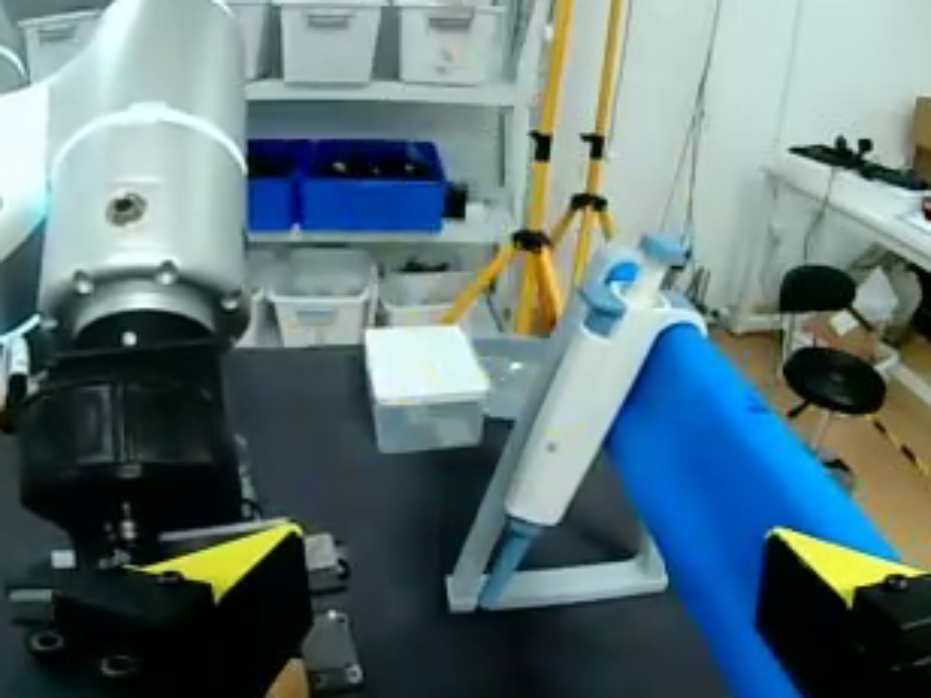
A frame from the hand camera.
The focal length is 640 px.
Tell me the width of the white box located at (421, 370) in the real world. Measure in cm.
10.7 centimeters

